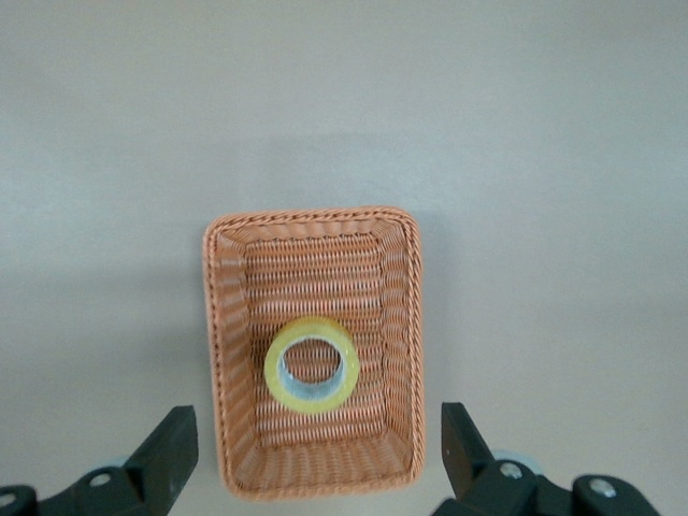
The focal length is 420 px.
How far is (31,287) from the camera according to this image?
0.516 meters

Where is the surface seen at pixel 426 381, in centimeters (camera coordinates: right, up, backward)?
(10.6, -16.2, -55.3)

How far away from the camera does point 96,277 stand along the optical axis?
1.702 ft

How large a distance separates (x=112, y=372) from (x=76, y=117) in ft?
1.050

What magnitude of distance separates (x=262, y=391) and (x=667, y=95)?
65.1 cm

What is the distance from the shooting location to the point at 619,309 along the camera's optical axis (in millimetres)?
556

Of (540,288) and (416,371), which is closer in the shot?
(416,371)

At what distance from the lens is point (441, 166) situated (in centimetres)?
52.8

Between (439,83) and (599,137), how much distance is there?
0.725ft

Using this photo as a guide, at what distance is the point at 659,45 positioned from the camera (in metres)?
0.527

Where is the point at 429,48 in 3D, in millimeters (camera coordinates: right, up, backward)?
(103, 262, -514)

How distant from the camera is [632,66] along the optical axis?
0.528 metres

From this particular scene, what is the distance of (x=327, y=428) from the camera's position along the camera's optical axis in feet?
1.814

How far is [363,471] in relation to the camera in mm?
514

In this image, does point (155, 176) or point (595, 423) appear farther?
point (595, 423)

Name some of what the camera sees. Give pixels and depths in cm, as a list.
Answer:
- tape (310, 403): 50.2 cm

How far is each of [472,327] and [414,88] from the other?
0.315 metres

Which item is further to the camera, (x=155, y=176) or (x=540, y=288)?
(x=540, y=288)
